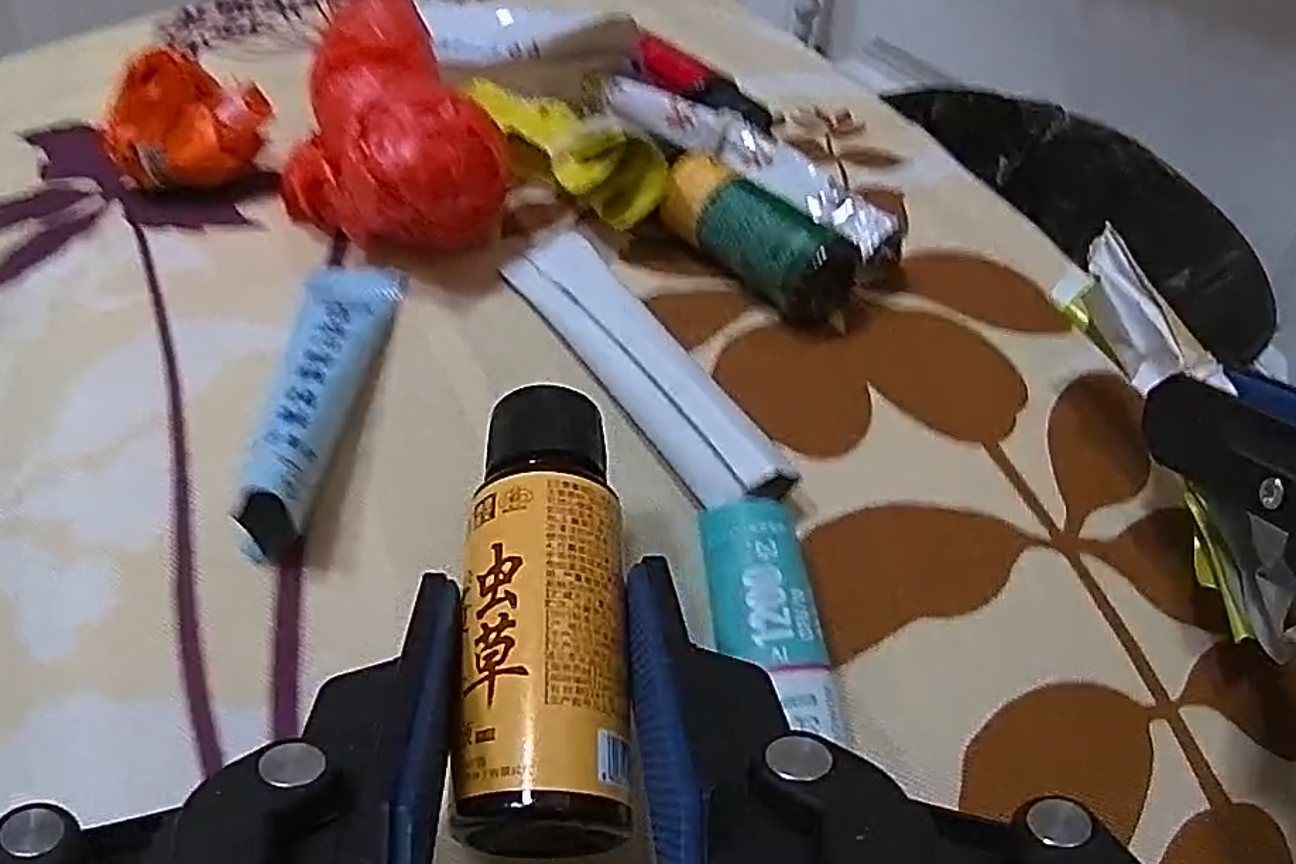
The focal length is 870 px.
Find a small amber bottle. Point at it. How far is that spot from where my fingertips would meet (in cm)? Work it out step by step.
Where the fingertips would meet: pixel (540, 608), depth ≈ 13.1 cm
Small amber bottle: pixel (541, 764), depth ≈ 9.0 cm
Forward = object depth - fingertip depth = 9.0 - 13.1 = -4.1 cm
Right of the fingertips ≈ 0.0 cm
Down from the fingertips ≈ 0.8 cm
Total distance = √(forward² + right² + down²) = √((-4.1)² + 0.0² + 0.8²) = 4.2 cm
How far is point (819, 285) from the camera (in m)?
0.196
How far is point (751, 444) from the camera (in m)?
0.159
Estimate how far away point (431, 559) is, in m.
0.157
